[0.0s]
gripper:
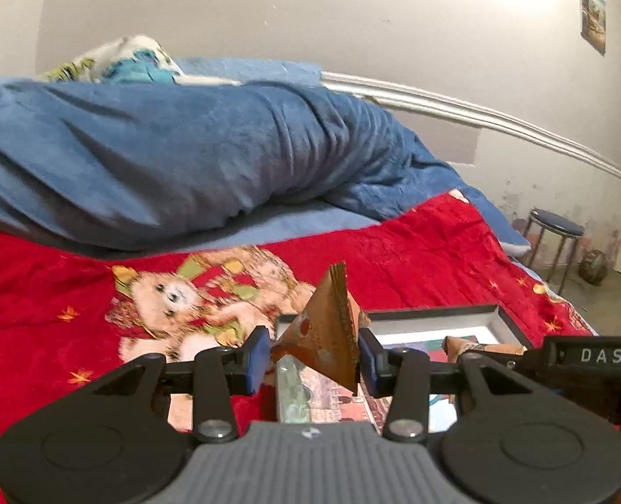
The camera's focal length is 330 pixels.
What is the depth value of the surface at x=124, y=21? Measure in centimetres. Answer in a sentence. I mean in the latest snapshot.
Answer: By my estimate, the surface at x=124, y=21 is 77.0 centimeters from the camera.
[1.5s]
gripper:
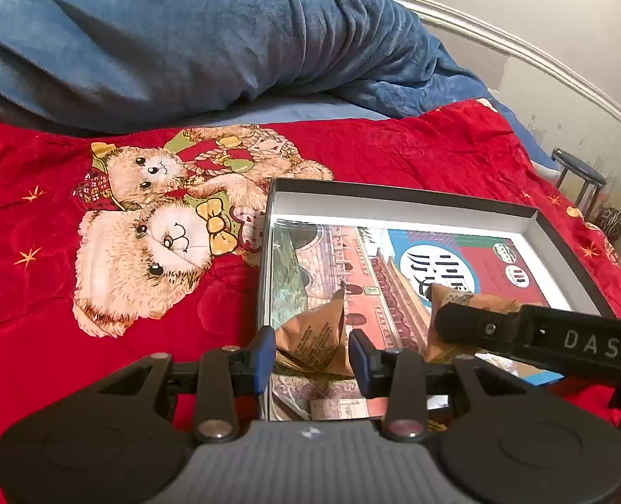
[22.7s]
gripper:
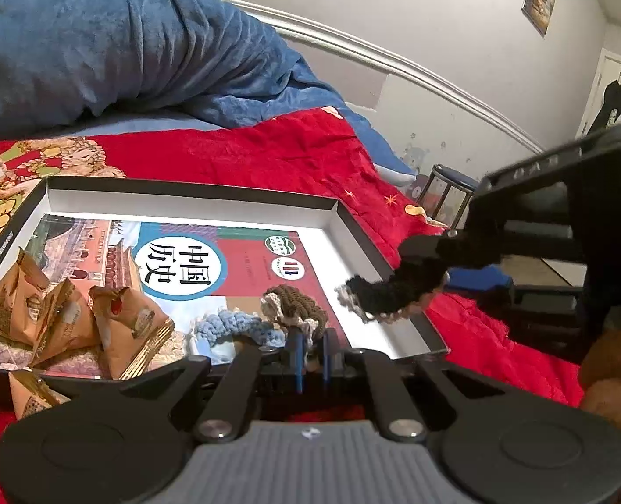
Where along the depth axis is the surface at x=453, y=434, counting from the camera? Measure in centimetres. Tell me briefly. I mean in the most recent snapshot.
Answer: The surface at x=453, y=434 is at a depth of 5.3 centimeters.
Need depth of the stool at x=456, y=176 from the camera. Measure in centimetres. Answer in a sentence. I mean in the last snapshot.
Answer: Seen from the camera, the stool at x=456, y=176 lies at a depth of 130.3 centimeters.
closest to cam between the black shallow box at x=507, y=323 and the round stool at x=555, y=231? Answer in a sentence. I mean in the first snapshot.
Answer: Between the black shallow box at x=507, y=323 and the round stool at x=555, y=231, the one closer to the camera is the black shallow box.
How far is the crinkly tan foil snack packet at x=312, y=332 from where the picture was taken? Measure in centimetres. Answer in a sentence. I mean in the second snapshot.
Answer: Relative to the camera, the crinkly tan foil snack packet at x=312, y=332 sits at a depth of 17.1 centimeters.
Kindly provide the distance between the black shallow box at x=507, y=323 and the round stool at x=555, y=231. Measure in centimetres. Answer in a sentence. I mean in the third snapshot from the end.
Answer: The segment joining the black shallow box at x=507, y=323 and the round stool at x=555, y=231 has a length of 110.3 centimeters.
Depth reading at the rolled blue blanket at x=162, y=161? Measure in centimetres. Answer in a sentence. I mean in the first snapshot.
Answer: From where the picture was taken, the rolled blue blanket at x=162, y=161 is about 45.9 centimeters away.
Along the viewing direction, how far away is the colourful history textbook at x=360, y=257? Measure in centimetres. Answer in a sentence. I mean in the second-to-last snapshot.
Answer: The colourful history textbook at x=360, y=257 sits 26.9 centimeters from the camera.
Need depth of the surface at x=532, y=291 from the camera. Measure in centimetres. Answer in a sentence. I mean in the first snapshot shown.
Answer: Relative to the camera, the surface at x=532, y=291 sits at a depth of 50.4 centimeters.
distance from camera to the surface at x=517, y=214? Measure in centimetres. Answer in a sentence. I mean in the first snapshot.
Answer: By my estimate, the surface at x=517, y=214 is 144.1 centimeters from the camera.
